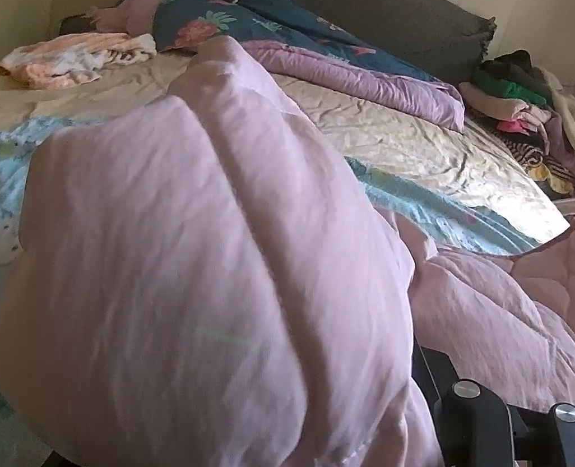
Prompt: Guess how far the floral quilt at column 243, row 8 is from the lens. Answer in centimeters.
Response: 110.2

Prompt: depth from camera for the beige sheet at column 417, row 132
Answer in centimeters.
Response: 96.6

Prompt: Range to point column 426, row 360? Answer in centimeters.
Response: 8.2

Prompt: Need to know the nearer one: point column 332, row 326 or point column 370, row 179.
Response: point column 332, row 326

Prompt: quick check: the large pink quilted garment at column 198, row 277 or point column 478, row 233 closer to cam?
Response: large pink quilted garment at column 198, row 277

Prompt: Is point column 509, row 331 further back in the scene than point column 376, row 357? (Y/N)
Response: Y

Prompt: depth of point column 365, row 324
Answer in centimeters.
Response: 6.6

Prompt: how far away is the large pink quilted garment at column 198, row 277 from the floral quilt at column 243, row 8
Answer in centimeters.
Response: 135.9

